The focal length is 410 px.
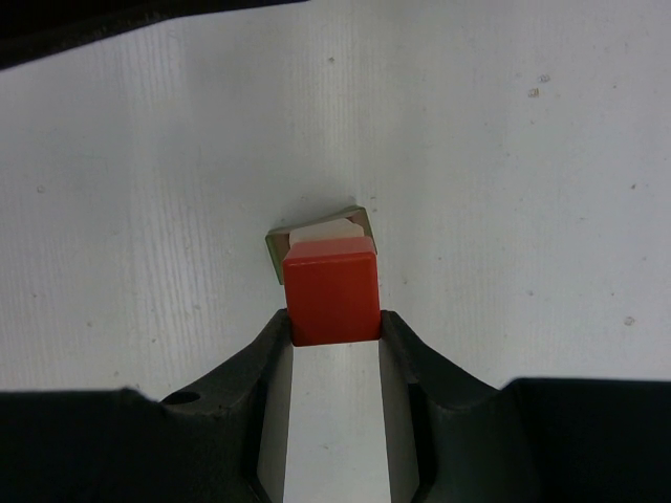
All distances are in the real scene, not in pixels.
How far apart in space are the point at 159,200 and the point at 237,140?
0.196ft

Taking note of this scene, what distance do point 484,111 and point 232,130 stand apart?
6.28 inches

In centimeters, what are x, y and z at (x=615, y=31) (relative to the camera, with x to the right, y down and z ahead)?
(17.6, -14.6, 26.4)

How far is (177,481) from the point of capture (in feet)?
0.166

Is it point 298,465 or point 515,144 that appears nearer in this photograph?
point 515,144

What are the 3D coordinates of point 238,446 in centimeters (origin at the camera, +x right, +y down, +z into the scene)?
(-1.7, 3.1, 6.6)

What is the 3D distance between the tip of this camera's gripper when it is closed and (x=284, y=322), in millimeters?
28

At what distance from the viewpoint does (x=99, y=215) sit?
248 millimetres

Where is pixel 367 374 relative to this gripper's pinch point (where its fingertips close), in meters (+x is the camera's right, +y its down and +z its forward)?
(0.018, 0.062, 0.134)

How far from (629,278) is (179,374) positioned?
32.0 centimetres

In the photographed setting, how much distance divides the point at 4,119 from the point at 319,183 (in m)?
0.184

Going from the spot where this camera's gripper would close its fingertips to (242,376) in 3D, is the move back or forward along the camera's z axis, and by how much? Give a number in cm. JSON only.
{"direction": "back", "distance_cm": 6.5}

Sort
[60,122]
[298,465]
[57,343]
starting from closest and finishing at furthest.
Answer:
[60,122], [57,343], [298,465]

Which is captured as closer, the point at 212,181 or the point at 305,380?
the point at 212,181

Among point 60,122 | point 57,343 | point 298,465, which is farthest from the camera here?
point 298,465

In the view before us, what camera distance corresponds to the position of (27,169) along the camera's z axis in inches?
9.43

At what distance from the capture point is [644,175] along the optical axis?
0.282 metres

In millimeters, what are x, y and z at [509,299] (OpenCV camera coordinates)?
(115, 29, 286)

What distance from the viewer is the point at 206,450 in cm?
5.3

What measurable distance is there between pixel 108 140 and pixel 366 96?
157 mm

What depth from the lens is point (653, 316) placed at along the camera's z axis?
0.301m

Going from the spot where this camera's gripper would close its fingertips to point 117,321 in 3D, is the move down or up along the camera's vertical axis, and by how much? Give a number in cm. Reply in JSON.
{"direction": "down", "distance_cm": 2.2}

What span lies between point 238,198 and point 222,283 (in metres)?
0.055

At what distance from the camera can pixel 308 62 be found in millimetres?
247

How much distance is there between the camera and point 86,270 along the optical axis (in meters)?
0.252

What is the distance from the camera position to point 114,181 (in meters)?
0.246
